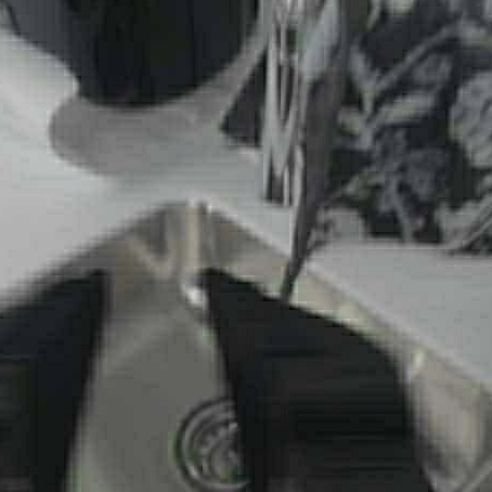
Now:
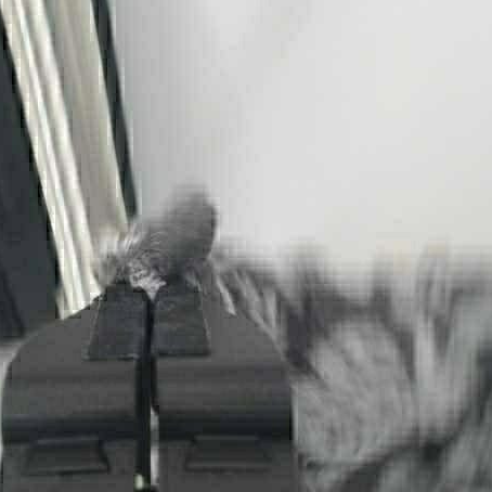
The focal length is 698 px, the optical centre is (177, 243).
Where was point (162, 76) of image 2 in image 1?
out of view
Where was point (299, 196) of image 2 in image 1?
out of view
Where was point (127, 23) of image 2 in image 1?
out of view
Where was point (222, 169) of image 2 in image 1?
out of view
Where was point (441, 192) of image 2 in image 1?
out of view
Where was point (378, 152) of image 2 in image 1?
out of view
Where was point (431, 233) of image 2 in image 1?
out of view
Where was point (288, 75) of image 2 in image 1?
out of view
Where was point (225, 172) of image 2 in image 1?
out of view
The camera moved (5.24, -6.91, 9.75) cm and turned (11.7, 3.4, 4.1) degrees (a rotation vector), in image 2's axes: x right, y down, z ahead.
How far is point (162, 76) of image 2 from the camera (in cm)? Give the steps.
Match in image 1: out of view, so can't triangulate
Depth by eye: about 36.5 cm
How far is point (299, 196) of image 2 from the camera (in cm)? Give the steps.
Match in image 1: out of view, so can't triangulate
Depth by eye: about 33.4 cm
